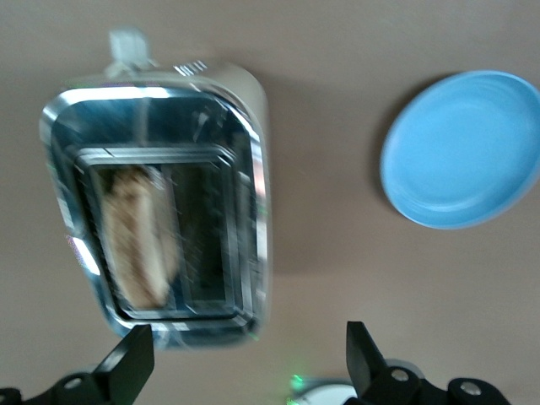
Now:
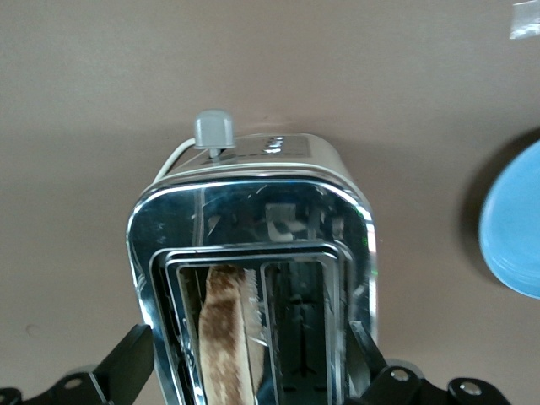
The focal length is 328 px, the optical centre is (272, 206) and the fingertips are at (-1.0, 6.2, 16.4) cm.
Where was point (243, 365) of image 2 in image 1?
[147, 246]
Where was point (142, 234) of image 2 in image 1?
[56, 133]
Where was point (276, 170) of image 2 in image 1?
[175, 81]
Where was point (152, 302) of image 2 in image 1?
[71, 197]
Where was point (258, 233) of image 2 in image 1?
[160, 137]
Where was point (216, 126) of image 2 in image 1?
[129, 41]
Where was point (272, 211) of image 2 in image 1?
[172, 117]
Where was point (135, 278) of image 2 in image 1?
[53, 177]
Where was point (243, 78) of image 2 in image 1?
[172, 3]
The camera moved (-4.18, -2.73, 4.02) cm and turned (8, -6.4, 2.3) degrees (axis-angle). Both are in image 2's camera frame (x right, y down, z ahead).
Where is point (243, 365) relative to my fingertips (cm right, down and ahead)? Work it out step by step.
Same point in image 1: (147, 246)
Lens distortion: small
Without the rotation = (147, 246) rotated by (-8, 6.4, -2.3) degrees = (187, 296)
Disparity in y = 296 − 365 = -69 px
Pixels from centre = 296 − 206 = 90 px
Depth = (focal length × move down − pixels from centre × move ahead) / disparity = (328 × (-2.73) − 90 × 4.02) / (-69) = (-895.44 − 361.8) / (-69) = -1257.24 / (-69) = 18.2 cm
Right of the camera ≈ -1.7 cm
Down from the camera ≈ 9.0 cm
Offset = (right, down, depth) − fingertips = (-1.7, 9.0, 18.2) − (-1.0, 6.2, 16.4) = (-0.7, 2.8, 1.8) cm
Between the fingers? no
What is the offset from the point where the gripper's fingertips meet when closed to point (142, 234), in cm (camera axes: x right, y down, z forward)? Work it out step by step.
Same point in image 1: (56, 133)
Lens distortion: small
Without the rotation = (56, 133) rotated by (-8, 6.4, -2.3) degrees = (107, 190)
Disparity in y = 190 − 234 = -44 px
Pixels from centre = 190 − 206 = -16 px
Depth = (focal length × move down − pixels from centre × move ahead) / disparity = (328 × (-2.73) − (-16) × 4.02) / (-44) = (-895.44 − (-64.32)) / (-44) = -831.12 / (-44) = 18.9 cm
Right of the camera = (x − centre x) × depth / focal length = (142 − 272) × 18.9 / 328 = -7.5 cm
Down from the camera = (y − centre y) × depth / focal length = (234 − 206) × 18.9 / 328 = 1.6 cm
Offset = (right, down, depth) − fingertips = (-7.5, 1.6, 18.9) − (-1.0, 6.2, 16.4) = (-6.5, -4.6, 2.5) cm
Between the fingers? no
